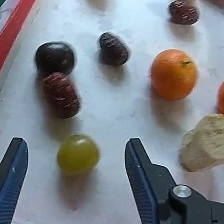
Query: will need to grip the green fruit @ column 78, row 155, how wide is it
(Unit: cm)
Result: Around 2.4 cm
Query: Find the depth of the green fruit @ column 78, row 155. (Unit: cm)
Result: Around 13.2 cm
